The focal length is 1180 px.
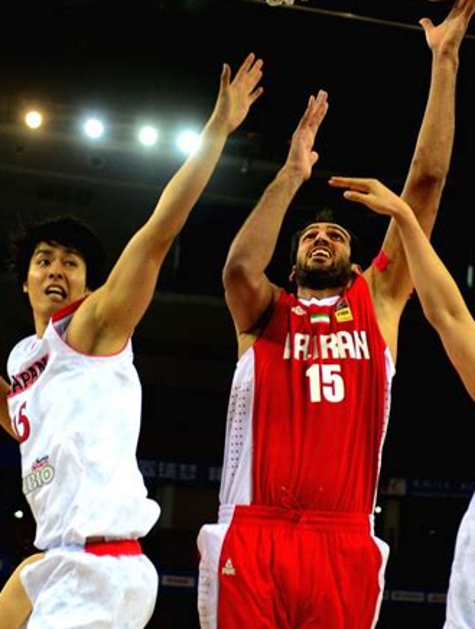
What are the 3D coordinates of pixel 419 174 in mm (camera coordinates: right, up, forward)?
(748, 576, 4848)

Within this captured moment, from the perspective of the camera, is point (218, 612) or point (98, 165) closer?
point (218, 612)

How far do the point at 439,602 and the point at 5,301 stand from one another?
8140mm

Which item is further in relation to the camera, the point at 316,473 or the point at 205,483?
the point at 205,483

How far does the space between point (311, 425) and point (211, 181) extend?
44.5 ft

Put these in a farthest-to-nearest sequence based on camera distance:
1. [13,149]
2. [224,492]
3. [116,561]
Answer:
[13,149], [224,492], [116,561]

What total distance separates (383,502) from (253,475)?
16299 millimetres

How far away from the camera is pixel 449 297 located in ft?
14.1

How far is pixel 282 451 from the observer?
4412 mm

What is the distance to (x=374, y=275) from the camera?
195 inches

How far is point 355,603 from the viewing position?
424 cm

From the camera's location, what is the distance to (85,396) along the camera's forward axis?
394cm

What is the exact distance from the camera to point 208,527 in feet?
14.6

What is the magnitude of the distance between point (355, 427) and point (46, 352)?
3.98ft

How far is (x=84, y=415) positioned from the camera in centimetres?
391

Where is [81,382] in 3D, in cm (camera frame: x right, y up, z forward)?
(-52, -23, 397)

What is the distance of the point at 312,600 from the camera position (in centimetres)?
418

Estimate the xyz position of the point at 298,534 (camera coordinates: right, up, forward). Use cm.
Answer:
(22, -80, 429)

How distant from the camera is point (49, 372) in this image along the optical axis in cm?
404

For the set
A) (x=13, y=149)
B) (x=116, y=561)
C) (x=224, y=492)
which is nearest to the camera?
(x=116, y=561)

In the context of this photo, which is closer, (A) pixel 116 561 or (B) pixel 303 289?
(A) pixel 116 561

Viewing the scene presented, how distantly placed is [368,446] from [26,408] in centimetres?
131

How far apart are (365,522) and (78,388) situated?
1.23 m
